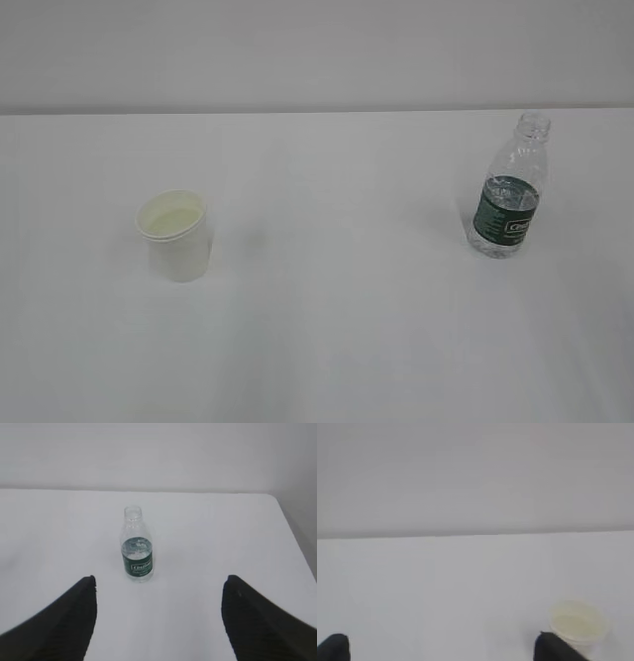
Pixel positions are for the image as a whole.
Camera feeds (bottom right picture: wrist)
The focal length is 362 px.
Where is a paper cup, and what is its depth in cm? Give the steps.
Pixel: (577, 624)
Edge pixels: (556, 606), (599, 639)
Size in pixels = √((599 − 556)² + (639 − 606)²) = 54 px
Physical size ≈ 6.6 cm
Distance from the camera = focal length × physical size / size in pixels = 362 × 6.6 / 54 = 44.2 cm
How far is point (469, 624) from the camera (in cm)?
56.0
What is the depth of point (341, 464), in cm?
67.5
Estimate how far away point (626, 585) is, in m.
0.621
